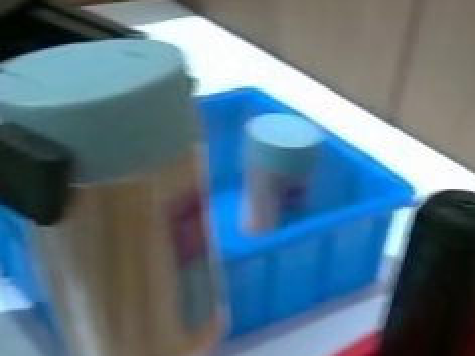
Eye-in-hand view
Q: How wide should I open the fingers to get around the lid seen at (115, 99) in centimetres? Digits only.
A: 4.0
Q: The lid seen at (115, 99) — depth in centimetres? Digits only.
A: 17.3
